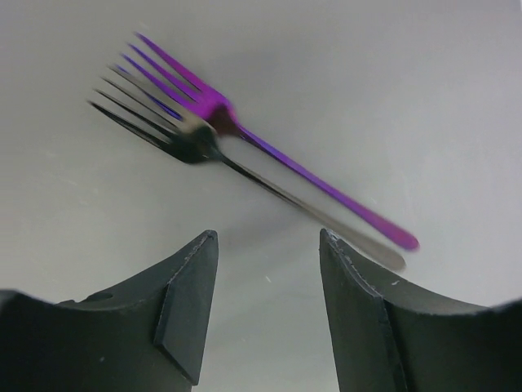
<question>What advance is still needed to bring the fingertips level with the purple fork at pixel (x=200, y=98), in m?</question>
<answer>Around 0.06 m</answer>
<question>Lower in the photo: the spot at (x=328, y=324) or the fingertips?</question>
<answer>The spot at (x=328, y=324)</answer>
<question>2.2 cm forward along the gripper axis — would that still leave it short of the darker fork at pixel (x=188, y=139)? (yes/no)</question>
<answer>Yes</answer>
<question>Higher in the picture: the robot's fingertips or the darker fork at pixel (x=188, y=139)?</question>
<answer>The darker fork at pixel (x=188, y=139)</answer>
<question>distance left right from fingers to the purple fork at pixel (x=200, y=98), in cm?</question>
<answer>3 cm to the left</answer>
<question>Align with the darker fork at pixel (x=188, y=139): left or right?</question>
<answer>Left</answer>
